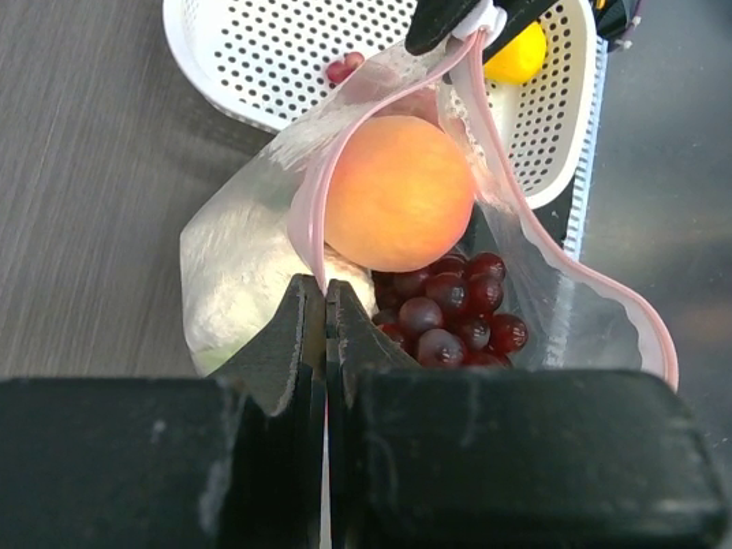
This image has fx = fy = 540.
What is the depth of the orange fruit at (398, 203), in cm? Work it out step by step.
True span ≈ 7.0 cm
Opposite edges: (381, 271), (421, 121)
Span in pixels = √((421 − 381)² + (271 − 121)²) = 155 px
Distance = focal length × true span / span in pixels = 540 × 7.0 / 155 = 24.4 cm
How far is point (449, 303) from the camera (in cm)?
25.6
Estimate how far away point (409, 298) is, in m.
0.261
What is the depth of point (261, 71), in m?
0.455
